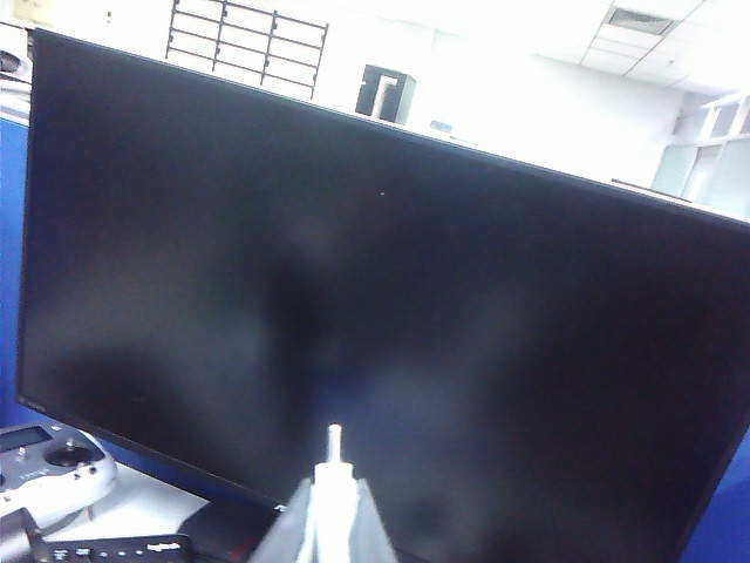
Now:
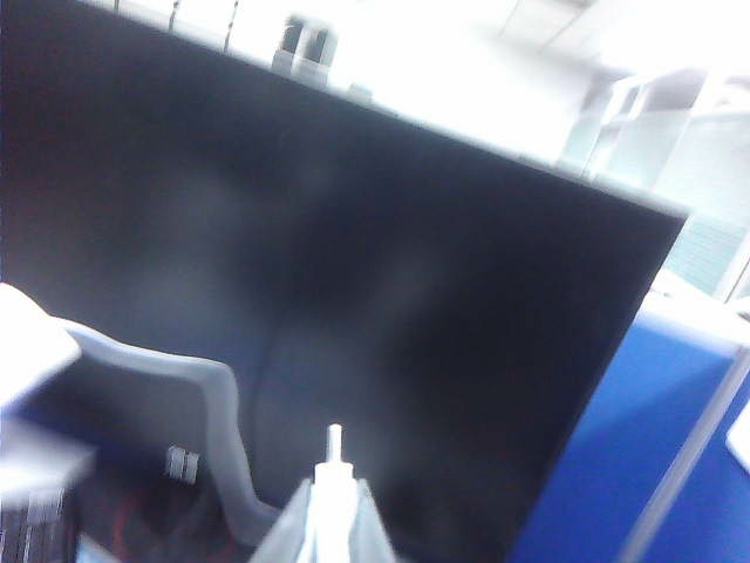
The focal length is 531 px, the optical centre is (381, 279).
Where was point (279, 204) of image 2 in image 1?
[369, 248]
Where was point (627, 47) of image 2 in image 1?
[718, 64]
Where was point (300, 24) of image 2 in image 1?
[379, 72]
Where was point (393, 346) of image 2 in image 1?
[492, 390]
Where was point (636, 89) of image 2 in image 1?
[735, 106]
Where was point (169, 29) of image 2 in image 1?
[260, 86]
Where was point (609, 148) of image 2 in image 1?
[709, 168]
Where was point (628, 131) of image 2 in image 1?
[729, 150]
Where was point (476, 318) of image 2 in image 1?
[582, 357]
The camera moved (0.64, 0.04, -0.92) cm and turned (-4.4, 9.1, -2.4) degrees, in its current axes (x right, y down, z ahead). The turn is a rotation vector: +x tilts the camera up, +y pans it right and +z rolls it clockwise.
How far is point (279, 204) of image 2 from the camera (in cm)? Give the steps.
Match in image 1: (369, 248)
Lens distortion: small
Corrected for the turn = (369, 248) rotated by (4.4, -9.1, 2.4) degrees = (285, 204)
Shift in x = 285 - 279 = 6 px, too small to triangulate
Depth by eye: about 40.9 cm
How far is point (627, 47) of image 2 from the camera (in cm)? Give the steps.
Match in image 1: (718, 64)
Lens distortion: small
Corrected for the turn = (718, 64) rotated by (4.4, -9.1, 2.4) degrees = (627, 47)
Shift in x = 627 - 627 = 0 px, too small to triangulate
Depth by eye: about 423.5 cm
